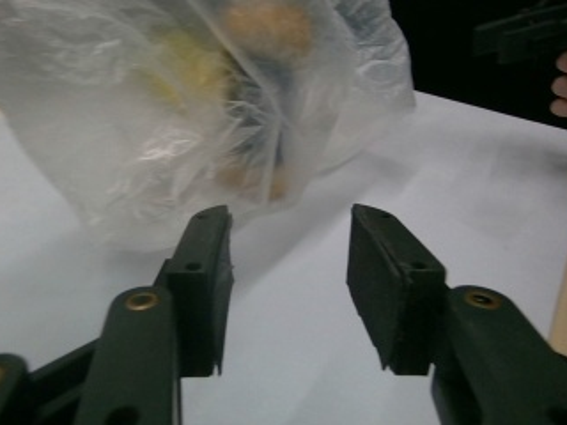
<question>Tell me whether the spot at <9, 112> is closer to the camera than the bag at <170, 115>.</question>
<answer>Yes</answer>
